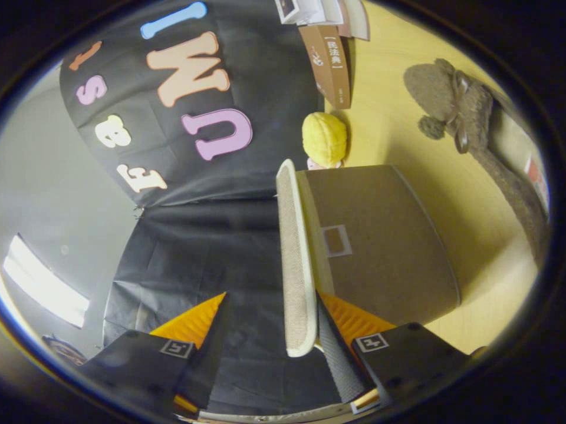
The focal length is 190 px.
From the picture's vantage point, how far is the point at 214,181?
1.136m

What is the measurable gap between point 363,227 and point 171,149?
1.058m

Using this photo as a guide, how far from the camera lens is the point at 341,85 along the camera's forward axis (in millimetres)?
327

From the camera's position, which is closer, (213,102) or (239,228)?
(213,102)

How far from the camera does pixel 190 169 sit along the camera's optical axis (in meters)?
1.032

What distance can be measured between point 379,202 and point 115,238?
5.903 ft

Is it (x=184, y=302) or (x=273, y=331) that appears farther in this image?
(x=184, y=302)

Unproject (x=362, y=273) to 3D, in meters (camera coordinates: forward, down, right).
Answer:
(0.168, 0.067, 0.078)

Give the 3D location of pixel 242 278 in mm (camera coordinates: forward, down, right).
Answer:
(802, 339, -181)

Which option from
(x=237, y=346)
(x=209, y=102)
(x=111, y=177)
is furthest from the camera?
(x=111, y=177)

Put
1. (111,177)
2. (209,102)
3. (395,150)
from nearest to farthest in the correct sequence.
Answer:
(395,150), (209,102), (111,177)

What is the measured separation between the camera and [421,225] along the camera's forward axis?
0.672 feet

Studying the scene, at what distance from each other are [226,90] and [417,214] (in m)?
0.836

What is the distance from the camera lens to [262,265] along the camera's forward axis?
0.839 metres

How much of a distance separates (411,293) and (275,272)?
711 millimetres

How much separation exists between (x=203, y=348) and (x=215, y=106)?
92.5cm

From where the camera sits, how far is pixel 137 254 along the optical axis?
956mm

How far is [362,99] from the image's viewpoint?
12.49 inches

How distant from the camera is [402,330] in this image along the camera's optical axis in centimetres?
6.2

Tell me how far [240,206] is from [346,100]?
0.895 metres

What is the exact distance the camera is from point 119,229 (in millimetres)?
1203

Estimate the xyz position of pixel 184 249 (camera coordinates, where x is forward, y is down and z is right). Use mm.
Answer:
(944, 236, -536)

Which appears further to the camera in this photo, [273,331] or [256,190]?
[256,190]
